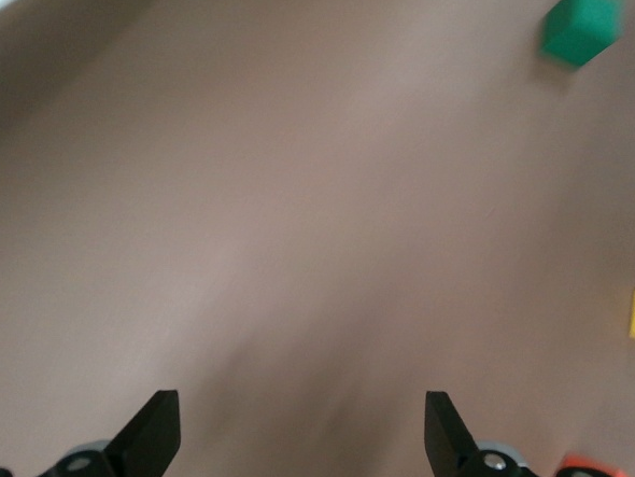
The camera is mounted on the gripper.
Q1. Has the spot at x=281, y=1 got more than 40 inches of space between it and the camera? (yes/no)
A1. No.

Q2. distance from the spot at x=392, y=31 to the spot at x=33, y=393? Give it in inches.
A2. 16.3

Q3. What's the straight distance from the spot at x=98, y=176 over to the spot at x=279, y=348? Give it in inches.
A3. 7.2

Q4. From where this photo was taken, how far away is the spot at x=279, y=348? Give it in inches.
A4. 12.0

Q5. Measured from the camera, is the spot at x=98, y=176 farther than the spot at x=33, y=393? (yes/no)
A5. Yes.

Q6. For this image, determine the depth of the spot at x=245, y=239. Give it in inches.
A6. 12.6

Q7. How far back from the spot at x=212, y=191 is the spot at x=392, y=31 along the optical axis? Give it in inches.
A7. 3.1

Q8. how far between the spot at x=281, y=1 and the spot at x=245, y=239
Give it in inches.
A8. 8.9

